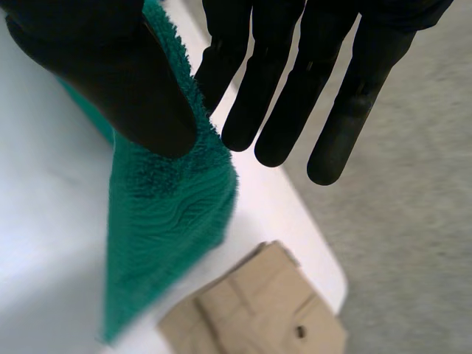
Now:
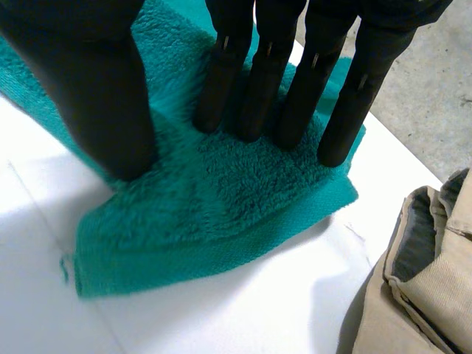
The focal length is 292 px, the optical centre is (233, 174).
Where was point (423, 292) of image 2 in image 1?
[202, 300]
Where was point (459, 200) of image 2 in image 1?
[247, 262]
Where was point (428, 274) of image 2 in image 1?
[205, 294]
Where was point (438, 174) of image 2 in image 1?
[316, 220]
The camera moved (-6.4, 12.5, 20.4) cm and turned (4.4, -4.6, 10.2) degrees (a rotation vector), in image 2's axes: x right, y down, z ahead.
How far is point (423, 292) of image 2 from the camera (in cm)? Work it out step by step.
In image 1: (202, 300)
Lens distortion: small
Corrected for the turn = (202, 300) rotated by (-4.4, 4.6, -10.2) degrees = (250, 329)
Disparity in x = 250 − 423 = -173 px
Pixels from centre = 250 − 233 = 17 px
Depth = (focal length × move right − pixels from centre × move ahead) ÷ disparity = (292 × (-6.4) − 17 × 20.4) ÷ (-173) = (-1868.8 − 346.8) ÷ (-173) = -2215.6 ÷ (-173) = 12.8 cm
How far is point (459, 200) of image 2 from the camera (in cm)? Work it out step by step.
In image 1: (247, 262)
Lens distortion: small
Corrected for the turn = (247, 262) rotated by (-4.4, 4.6, -10.2) degrees = (289, 282)
Disparity in x = 289 − 459 = -170 px
Pixels from centre = 289 − 233 = 56 px
Depth = (focal length × move right − pixels from centre × move ahead) ÷ disparity = (292 × (-6.4) − 56 × 20.4) ÷ (-170) = (-1868.8 − 1142.4) ÷ (-170) = -3011.2 ÷ (-170) = 17.7 cm
